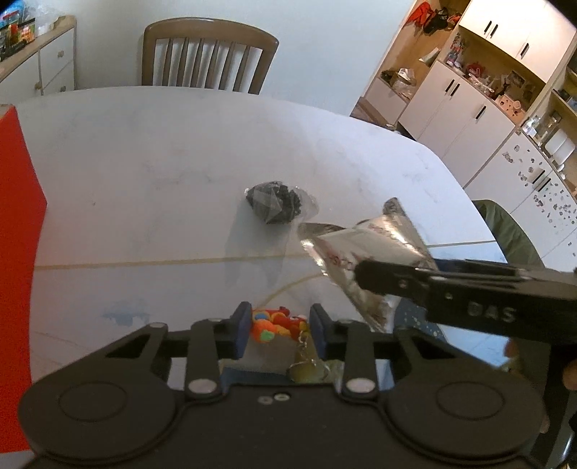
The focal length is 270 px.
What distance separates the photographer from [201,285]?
19.1 cm

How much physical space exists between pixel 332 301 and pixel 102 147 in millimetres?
284

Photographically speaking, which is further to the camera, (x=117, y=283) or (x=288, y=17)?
(x=288, y=17)

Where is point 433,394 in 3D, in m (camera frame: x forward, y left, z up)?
(0.051, -0.037, -0.037)

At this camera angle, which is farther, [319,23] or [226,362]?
[319,23]

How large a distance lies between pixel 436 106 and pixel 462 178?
2.273 ft

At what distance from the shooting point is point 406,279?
0.121 m

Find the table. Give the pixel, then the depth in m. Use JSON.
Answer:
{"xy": [144, 180], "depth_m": 0.226}

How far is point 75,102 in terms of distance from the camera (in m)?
0.256

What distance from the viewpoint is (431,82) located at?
1804 millimetres

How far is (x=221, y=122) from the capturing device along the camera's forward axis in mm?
313

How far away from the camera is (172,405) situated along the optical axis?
5.0cm

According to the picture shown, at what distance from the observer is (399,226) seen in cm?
18.4

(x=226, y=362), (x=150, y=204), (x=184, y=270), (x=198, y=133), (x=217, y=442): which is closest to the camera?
(x=217, y=442)

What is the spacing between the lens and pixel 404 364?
0.234 ft

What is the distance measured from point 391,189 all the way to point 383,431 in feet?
1.175

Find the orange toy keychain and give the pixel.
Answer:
(276, 327)

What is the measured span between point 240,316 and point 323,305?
113mm

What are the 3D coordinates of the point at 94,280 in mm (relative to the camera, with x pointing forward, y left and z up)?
(162, 139, -26)
